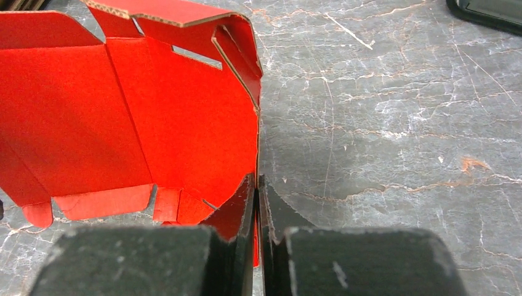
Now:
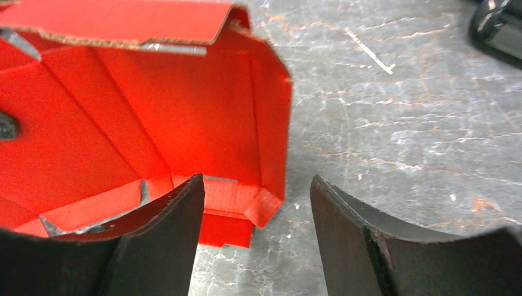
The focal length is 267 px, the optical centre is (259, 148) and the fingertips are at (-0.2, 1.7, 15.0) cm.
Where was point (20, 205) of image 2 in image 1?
[41, 183]
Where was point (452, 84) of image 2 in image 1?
[433, 53]
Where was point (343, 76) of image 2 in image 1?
[325, 56]
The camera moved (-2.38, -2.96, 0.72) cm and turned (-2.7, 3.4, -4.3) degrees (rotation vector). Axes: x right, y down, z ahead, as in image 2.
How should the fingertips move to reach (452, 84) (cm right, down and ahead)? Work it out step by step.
Match in image 1: (433, 53)
Lens distortion: small
Without the rotation = (433, 53) rotated by (2.7, -3.4, 4.3) degrees = (421, 55)
Parallax in x = 421 - 452 = -31 px
Pixels from centre = 421 - 259 = 162 px
Depth = (focal length * move right - pixels from centre * move ahead) / parallax = (267 * (-2.38) - 162 * 0.72) / (-31) = (-635.46 - 116.64) / (-31) = -752.1 / (-31) = 24.3 cm
Right of the camera ≈ 17.7 cm
Down from the camera ≈ -5.9 cm
Offset = (right, down, depth) - fingertips = (17.7, -5.9, 24.3) - (-0.2, 1.7, 15.0) = (17.9, -7.6, 9.3) cm
If I closed now, would that point be between the fingertips? no
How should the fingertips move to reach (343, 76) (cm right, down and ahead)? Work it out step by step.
Match in image 1: (325, 56)
Lens distortion: small
Without the rotation = (325, 56) rotated by (2.7, -3.4, 4.3) degrees = (317, 48)
Parallax in y = 48 - 76 = -28 px
Pixels from centre = 48 - 148 = -100 px
Depth = (focal length * move down - pixels from centre * move ahead) / parallax = (267 * (-2.96) - (-100) * 0.72) / (-28) = (-790.32 - (-72)) / (-28) = -718.32 / (-28) = 25.7 cm
Right of the camera = (x - centre x) * depth / focal length = (343 - 259) * 25.7 / 267 = 8.1 cm
Down from the camera = (y - centre y) * depth / focal length = (76 - 148) * 25.7 / 267 = -6.9 cm
Offset = (right, down, depth) - fingertips = (8.1, -6.9, 25.7) - (-0.2, 1.7, 15.0) = (8.3, -8.6, 10.7) cm
If I closed now, would that point be between the fingertips? no
